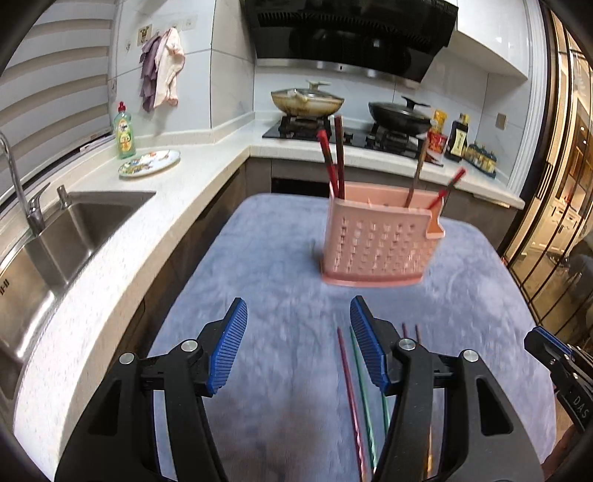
depth from camera for the point at [146, 247]
In cm, please.
About 28.8 cm.
What's the range from the camera to the point at [115, 236] (cm)?
About 29.8 cm.
Depth check: is the point at [224, 242] in front of the point at [156, 364] from the camera's point of view?
Nope.
In this picture, how far from the camera is the point at [407, 320] (cm)?
About 29.7 cm.
The point at [178, 76] or the point at [254, 302]: which one is farther away from the camera?
The point at [178, 76].
Between the point at [254, 302] and the point at [407, 320], what's the distance (cm)?
About 22.7 cm.
